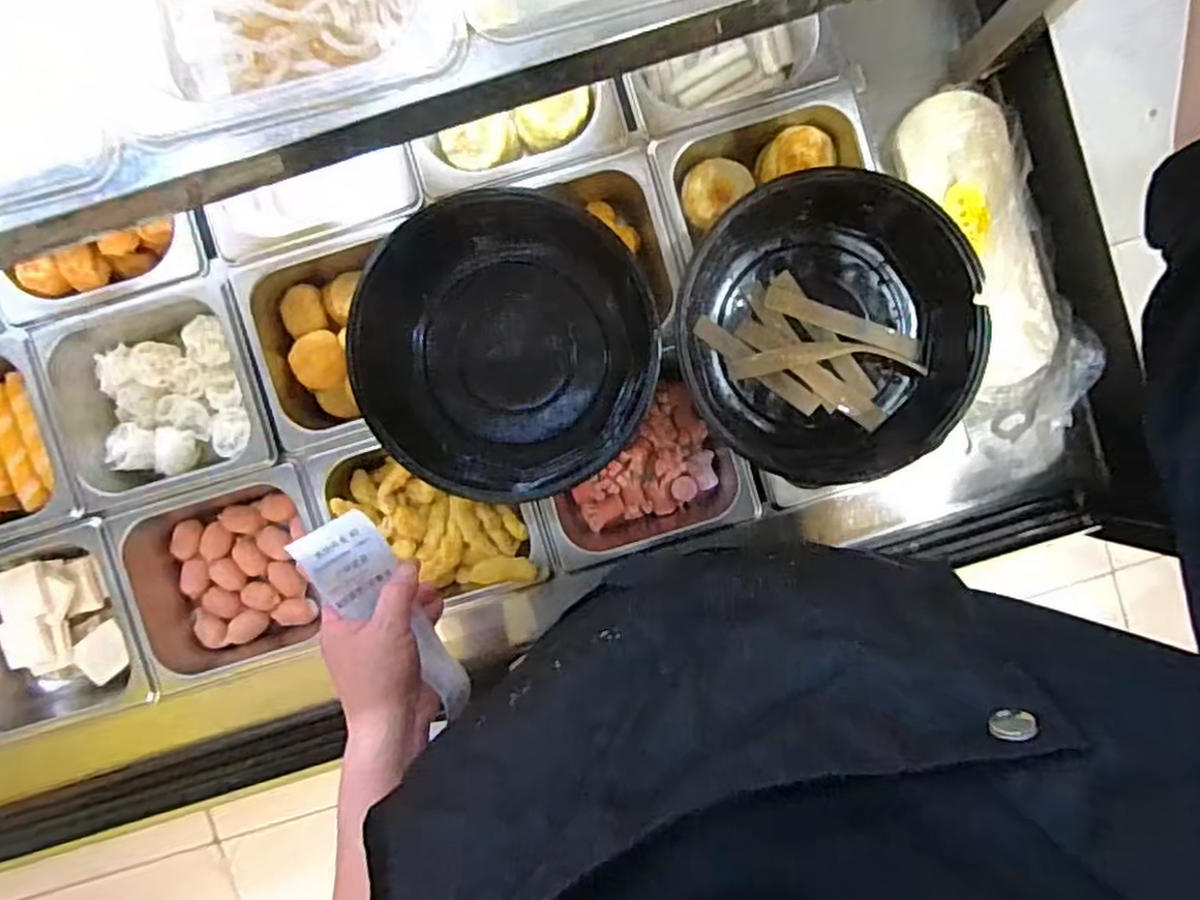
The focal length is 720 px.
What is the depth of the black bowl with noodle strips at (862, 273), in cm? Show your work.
Edges: (833, 167), (833, 486)
Real size ≈ 24.5 cm
Apparent size = 486 - 167 = 319 px
Depth = focal length · real size / apparent size = 720 · 24.5 / 319 = 55.3 cm
